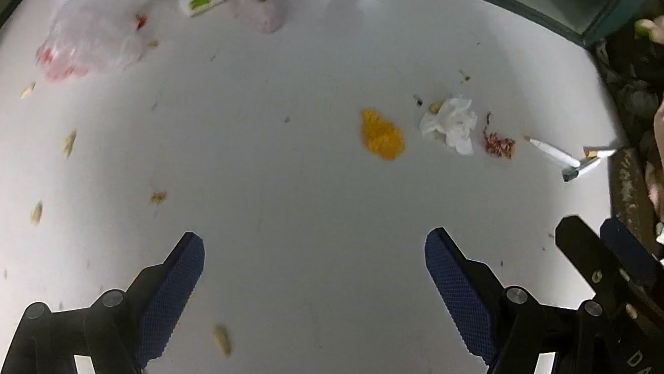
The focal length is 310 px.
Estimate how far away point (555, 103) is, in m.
0.383
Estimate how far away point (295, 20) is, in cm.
38.1
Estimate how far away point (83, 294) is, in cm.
21.1
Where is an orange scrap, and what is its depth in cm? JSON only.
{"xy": [382, 134], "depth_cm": 31.7}
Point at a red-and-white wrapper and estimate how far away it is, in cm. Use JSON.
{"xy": [498, 143], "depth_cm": 32.9}
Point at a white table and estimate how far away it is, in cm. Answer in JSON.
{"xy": [297, 207], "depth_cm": 27.6}
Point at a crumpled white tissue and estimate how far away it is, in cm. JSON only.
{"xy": [449, 124], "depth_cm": 31.3}
